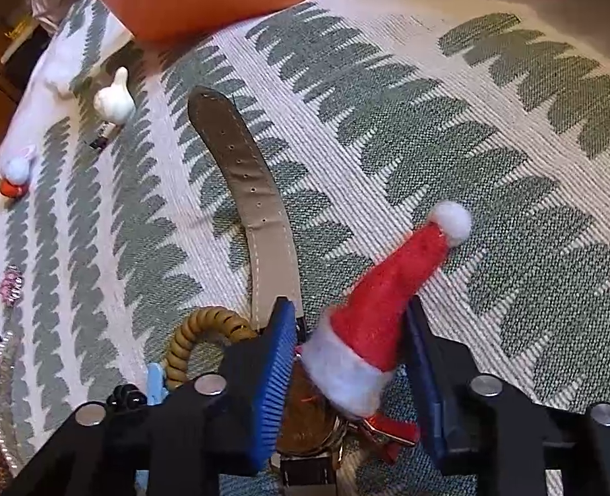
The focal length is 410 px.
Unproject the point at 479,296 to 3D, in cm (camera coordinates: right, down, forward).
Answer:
(5.2, 1.5, 11.5)

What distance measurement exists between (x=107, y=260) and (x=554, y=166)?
0.22 meters

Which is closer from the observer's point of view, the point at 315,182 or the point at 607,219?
the point at 607,219

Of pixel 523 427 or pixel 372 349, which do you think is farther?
pixel 372 349

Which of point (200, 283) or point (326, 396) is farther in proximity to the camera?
point (200, 283)

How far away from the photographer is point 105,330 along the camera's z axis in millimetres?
194

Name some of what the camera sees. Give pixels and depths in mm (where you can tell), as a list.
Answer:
- small red Santa hat clip (386, 305): 111 mm
- watch (254, 191): 154 mm
- beaded bracelet (194, 334)

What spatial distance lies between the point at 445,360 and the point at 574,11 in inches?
7.19

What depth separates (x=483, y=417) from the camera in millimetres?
71

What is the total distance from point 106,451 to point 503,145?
146 mm

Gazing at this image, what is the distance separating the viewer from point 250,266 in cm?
15.6

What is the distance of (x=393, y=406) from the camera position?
118 mm

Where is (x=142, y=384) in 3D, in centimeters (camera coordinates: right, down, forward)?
(-7.5, 6.3, 17.0)

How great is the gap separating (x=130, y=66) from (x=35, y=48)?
140.5 cm

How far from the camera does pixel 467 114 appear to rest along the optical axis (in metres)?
0.14

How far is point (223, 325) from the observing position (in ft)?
0.47

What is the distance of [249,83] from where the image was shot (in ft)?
0.68

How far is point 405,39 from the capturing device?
174mm
